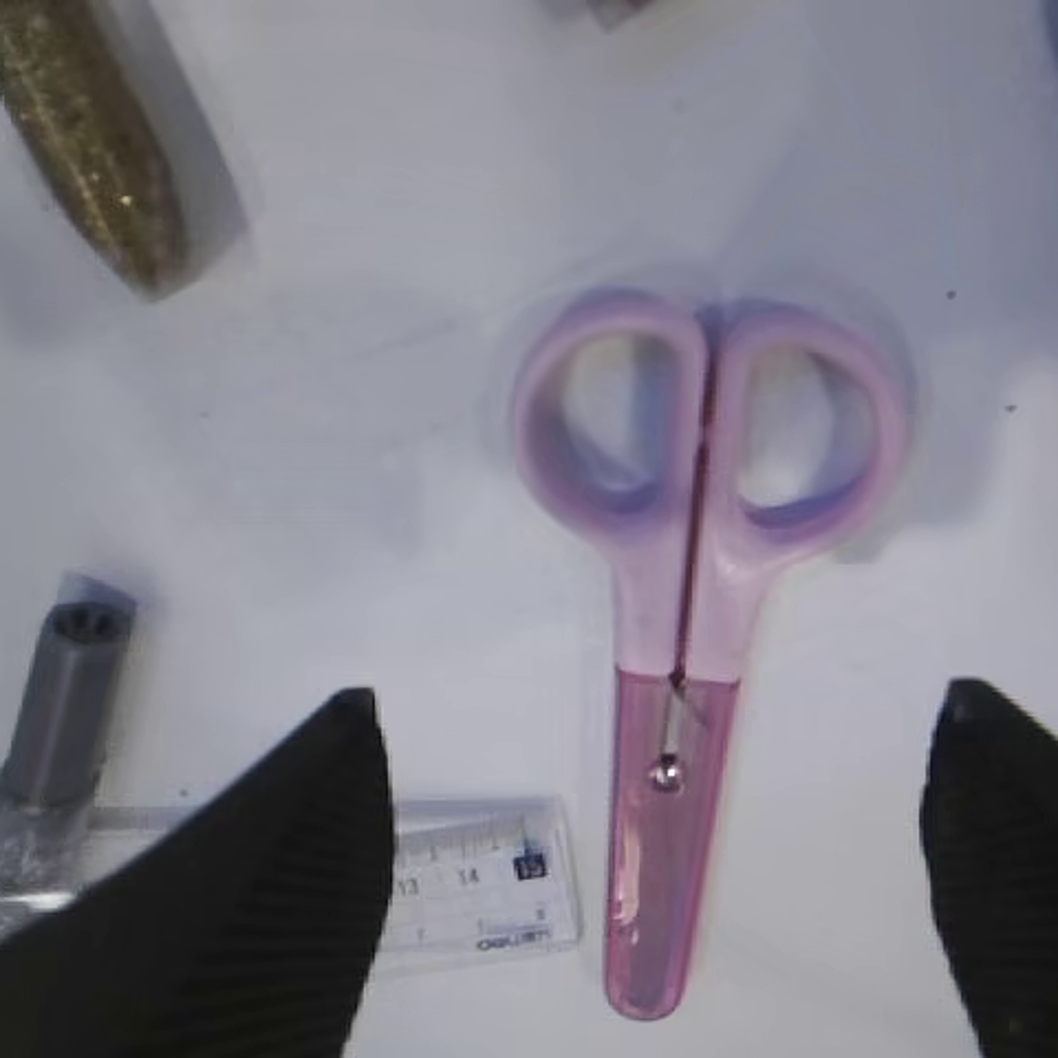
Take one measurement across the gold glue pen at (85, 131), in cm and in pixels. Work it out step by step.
True size ~ 1.4 cm
Endpoints: (33, 158), (140, 105)
Apparent size = sqrt((140 - 33)**2 + (158 - 105)**2) = 119 px
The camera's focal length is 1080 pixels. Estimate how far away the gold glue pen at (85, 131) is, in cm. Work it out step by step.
Distance = focal length * true size / apparent size = 1080 * 1.4 / 119 = 12.7 cm
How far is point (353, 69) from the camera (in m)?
0.134
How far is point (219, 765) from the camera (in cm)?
17.9
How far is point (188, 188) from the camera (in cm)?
14.2
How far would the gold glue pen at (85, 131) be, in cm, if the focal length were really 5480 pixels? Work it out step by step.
Distance = focal length * true size / apparent size = 5480 * 1.4 / 119 = 64.5 cm
